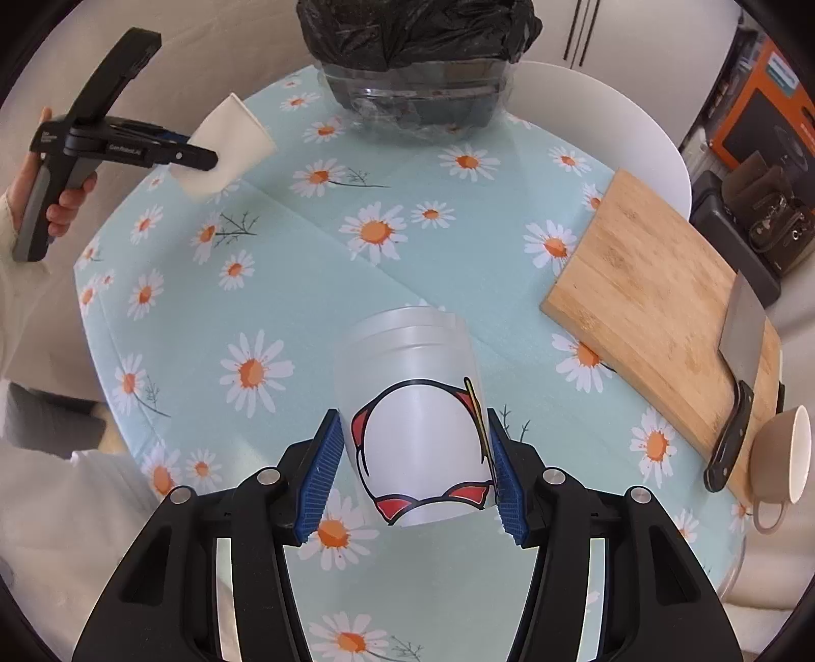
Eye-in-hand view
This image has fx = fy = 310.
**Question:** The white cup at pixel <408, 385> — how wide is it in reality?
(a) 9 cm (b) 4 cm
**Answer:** b

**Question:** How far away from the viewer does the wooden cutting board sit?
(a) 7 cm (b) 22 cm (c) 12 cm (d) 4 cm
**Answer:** b

